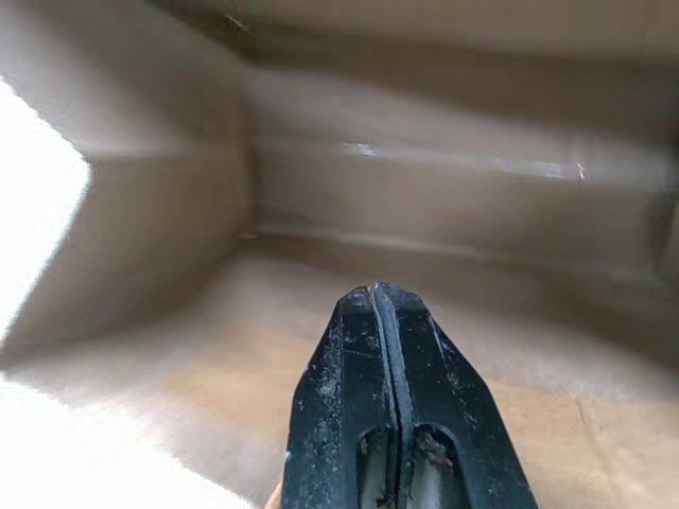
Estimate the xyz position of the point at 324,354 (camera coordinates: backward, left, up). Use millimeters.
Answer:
(-75, 2, -18)

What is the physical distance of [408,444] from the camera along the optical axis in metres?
0.059

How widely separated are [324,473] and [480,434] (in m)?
0.022

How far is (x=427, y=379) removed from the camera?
0.065m

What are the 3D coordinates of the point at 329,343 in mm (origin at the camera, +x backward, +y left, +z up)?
(-71, 1, -15)

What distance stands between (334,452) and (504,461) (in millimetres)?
23

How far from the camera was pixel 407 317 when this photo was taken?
0.085 m

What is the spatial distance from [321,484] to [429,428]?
0.016 meters

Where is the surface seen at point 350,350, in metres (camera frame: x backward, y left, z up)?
(-0.069, -0.003, -0.016)

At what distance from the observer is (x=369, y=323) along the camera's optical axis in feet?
0.247

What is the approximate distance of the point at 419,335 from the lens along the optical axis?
74 millimetres

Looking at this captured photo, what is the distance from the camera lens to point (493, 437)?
0.058 m

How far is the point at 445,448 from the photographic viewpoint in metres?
0.058

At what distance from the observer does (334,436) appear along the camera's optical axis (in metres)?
0.059

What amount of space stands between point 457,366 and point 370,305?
0.020m

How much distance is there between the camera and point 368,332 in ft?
0.240

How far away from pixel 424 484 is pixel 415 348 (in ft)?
0.068
